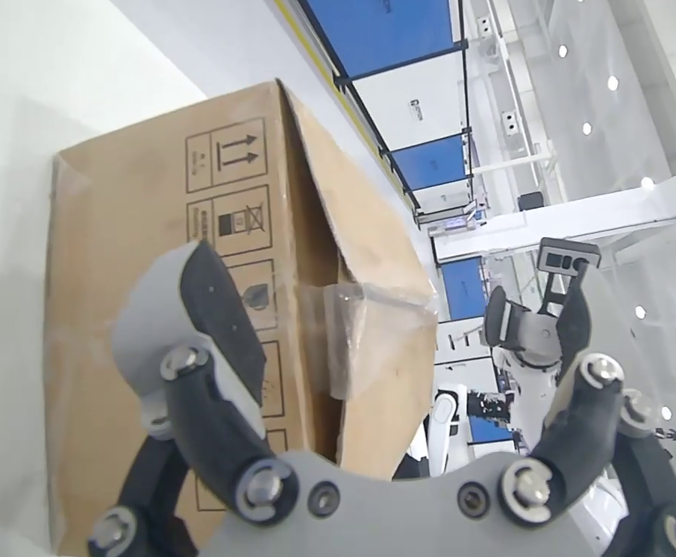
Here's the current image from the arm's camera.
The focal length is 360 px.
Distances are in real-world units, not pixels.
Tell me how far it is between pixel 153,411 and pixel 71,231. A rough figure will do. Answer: About 19 cm
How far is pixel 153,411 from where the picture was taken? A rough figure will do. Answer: About 9 cm
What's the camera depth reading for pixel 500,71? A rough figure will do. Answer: About 584 cm
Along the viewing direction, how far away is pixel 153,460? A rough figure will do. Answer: About 9 cm
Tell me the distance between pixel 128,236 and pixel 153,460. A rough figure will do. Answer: About 15 cm
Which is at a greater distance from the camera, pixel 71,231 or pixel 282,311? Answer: Pixel 71,231
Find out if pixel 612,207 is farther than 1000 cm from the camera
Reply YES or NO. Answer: NO
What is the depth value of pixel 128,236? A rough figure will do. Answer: About 21 cm
